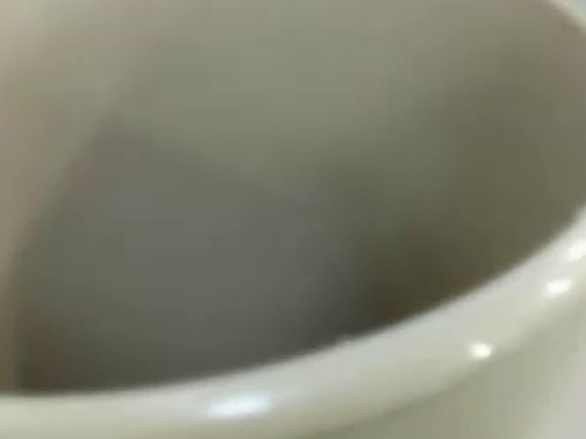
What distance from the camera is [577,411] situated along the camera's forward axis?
1.335ft

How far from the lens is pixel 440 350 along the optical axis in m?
0.046

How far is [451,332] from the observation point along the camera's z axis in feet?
0.154

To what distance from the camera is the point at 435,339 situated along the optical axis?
4.7 cm

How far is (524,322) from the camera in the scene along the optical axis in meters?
0.048
